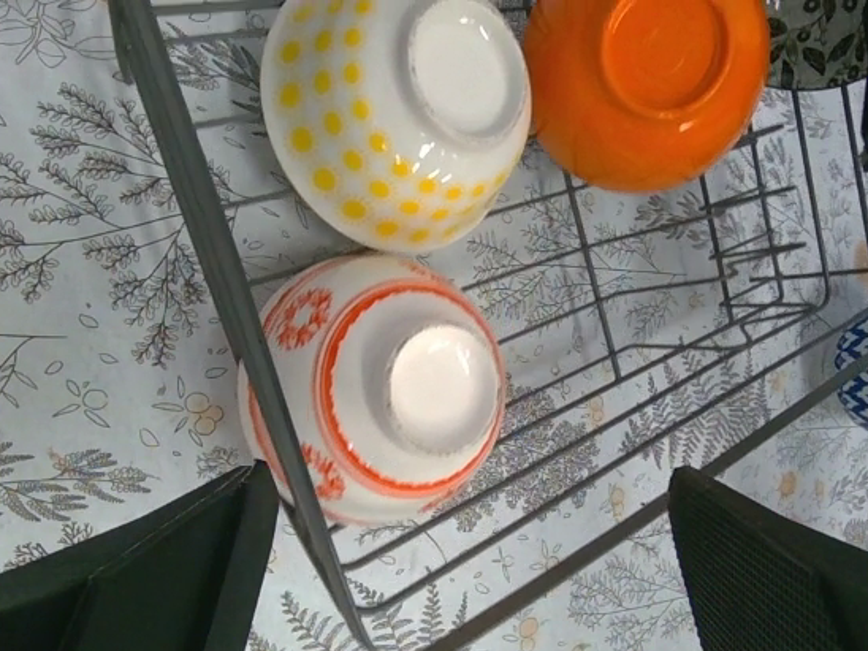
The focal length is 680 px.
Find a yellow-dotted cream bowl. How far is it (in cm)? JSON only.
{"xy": [396, 79], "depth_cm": 24.3}
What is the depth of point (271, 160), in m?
0.291
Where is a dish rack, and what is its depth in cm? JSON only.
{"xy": [624, 380], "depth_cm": 41.3}
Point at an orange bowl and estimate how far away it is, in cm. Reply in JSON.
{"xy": [648, 67], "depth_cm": 28.4}
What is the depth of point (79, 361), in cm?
25.3
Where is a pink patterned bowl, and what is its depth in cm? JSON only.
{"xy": [382, 344], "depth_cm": 23.9}
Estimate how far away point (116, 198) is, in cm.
25.8
